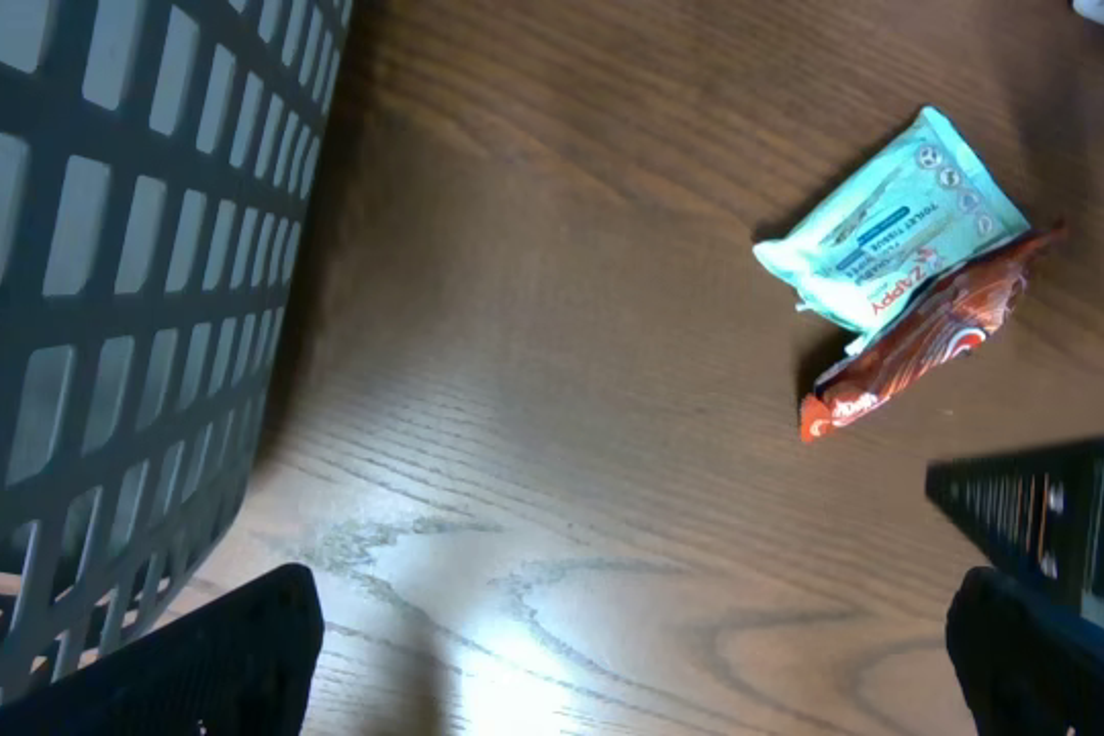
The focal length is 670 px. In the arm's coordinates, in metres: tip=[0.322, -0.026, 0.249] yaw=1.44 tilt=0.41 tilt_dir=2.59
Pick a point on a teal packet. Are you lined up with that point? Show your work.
Teal packet: at (918, 213)
Spot straight below the gripper: (541, 391)
Offset right in the picture ≈ 0.188 m
Offset up in the picture ≈ 0.094 m
Picture right, in the arm's axes = (cos(yaw), sin(yaw)) = (cos(1.44), sin(1.44)) = (0.130, 0.991)
Picture up, in the arm's axes = (-sin(yaw), cos(yaw)) = (-0.991, 0.130)
Move = offset right · picture right + offset up · picture up = 0.188 · (0.130, 0.991) + 0.094 · (-0.991, 0.130) = (-0.069, 0.199) m
New position = tip + move = (0.322, -0.026) + (-0.069, 0.199) = (0.253, 0.173) m
Distance to move = √((-0.069)² + 0.199²) = 0.211 m
Lined up (within 0.02 m)? 0.211 ≥ 0.02, so no
